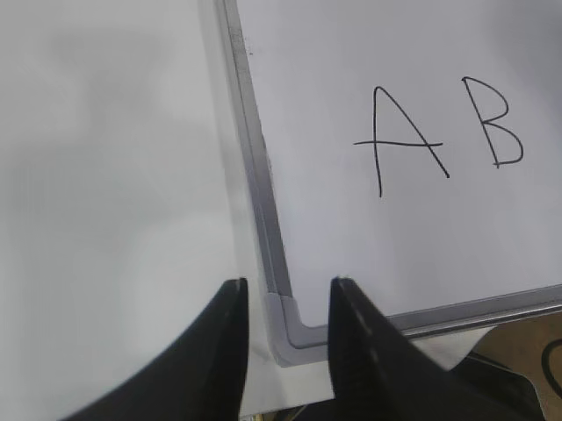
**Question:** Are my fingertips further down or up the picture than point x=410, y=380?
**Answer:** up

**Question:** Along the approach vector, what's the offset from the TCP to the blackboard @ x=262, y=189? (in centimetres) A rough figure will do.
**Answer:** approx. 20 cm

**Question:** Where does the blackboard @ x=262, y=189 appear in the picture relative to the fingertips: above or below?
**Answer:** above

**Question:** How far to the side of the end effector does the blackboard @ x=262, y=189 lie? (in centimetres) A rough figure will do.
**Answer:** left: 2 cm

